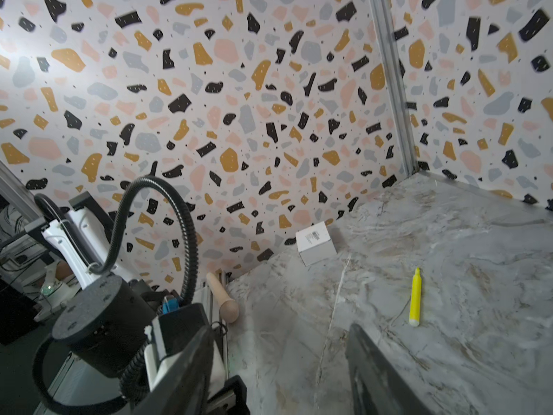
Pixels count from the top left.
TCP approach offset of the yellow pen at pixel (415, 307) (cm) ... 24
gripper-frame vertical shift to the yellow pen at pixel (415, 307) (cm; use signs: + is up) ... -26
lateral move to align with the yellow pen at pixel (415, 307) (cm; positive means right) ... +24
